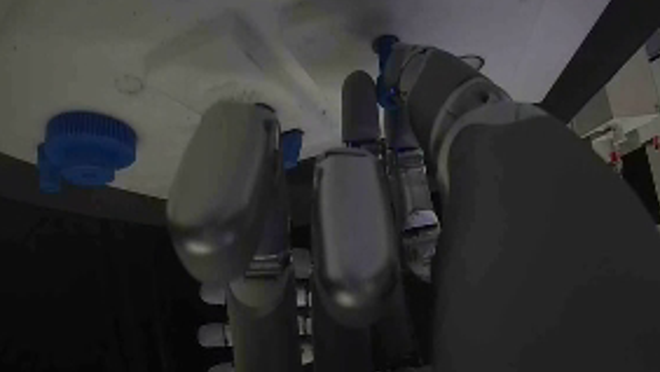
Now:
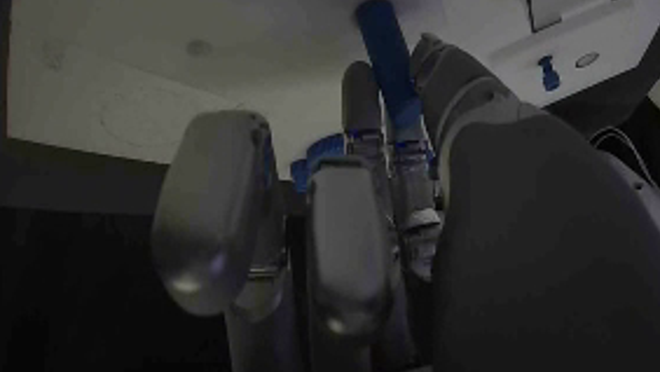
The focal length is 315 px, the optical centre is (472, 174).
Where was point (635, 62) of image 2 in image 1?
[538, 94]
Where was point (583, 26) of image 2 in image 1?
out of view
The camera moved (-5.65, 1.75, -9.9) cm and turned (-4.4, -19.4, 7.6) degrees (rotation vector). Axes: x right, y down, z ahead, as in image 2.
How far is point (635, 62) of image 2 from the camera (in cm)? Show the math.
Match in image 1: (538, 94)
Lens distortion: too large to triangulate
Depth by eye ≈ 32.7 cm
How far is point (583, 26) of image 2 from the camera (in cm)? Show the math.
Match in image 1: out of view, so can't triangulate
Depth by eye ≈ 20.5 cm
